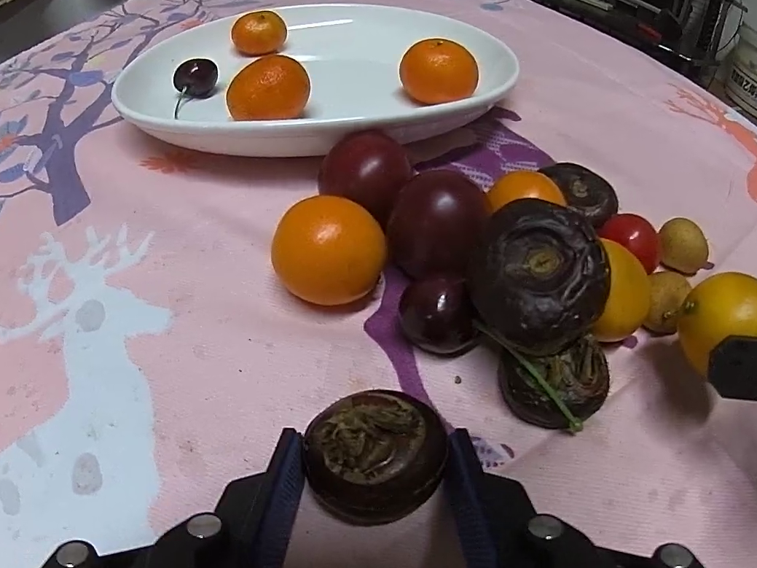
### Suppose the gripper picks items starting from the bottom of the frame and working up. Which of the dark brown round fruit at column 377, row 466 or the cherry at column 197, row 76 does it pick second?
the cherry

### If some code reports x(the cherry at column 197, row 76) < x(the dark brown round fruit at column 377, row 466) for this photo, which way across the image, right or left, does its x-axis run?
right

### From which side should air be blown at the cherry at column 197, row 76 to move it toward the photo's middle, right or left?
left

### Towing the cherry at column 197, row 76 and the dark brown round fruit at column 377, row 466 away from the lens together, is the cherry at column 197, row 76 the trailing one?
no

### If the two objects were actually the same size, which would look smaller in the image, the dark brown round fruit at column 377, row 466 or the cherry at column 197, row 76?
the cherry

